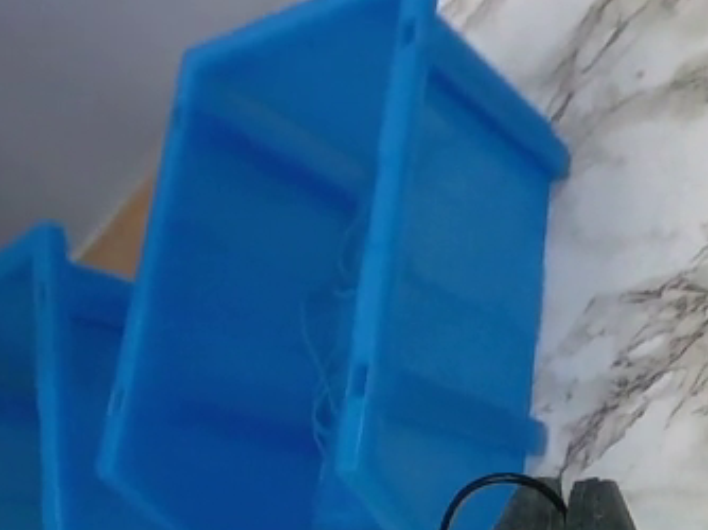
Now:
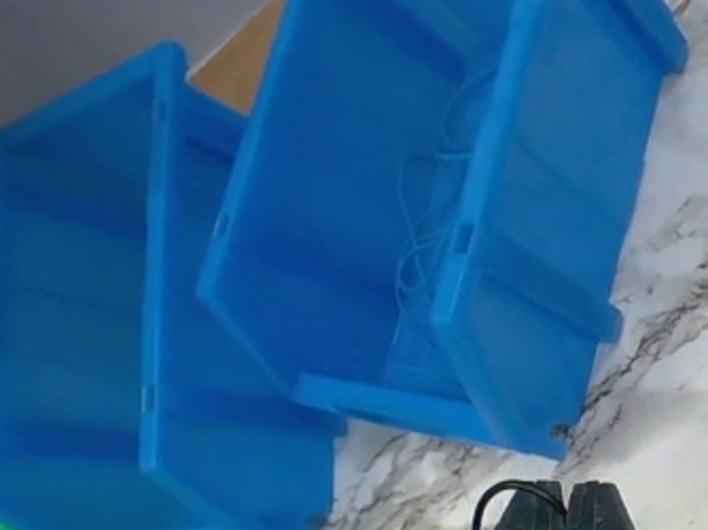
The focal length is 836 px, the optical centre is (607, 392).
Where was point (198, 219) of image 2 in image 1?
[94, 396]
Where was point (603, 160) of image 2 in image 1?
[499, 274]
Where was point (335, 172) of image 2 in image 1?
[234, 326]
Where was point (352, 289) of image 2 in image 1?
[268, 441]
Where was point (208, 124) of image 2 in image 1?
[96, 297]
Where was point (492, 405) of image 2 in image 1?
out of view
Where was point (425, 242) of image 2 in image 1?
[338, 381]
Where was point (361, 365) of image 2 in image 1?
[287, 518]
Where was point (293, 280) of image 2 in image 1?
[201, 443]
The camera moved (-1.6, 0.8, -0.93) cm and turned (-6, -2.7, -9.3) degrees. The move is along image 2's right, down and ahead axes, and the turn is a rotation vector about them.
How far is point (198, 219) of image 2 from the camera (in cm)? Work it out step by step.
Same point in image 1: (94, 396)
Lens distortion: too large to triangulate
Estimated depth ~ 38.9 cm
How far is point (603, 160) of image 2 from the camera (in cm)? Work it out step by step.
Same point in image 1: (499, 274)
Lens distortion: small
Corrected for the turn = (499, 274) rotated by (6, 2.7, 9.3) degrees = (565, 171)
Parallax in x = 565 - 603 = -38 px
Pixels from centre = 565 - 607 = -42 px
Depth = (focal length * move right - pixels from centre * move ahead) / parallax = (836 * (-1.6) - (-42) * (-0.93)) / (-38) = (-1337.6 - 39.06) / (-38) = -1376.66 / (-38) = 36.2 cm
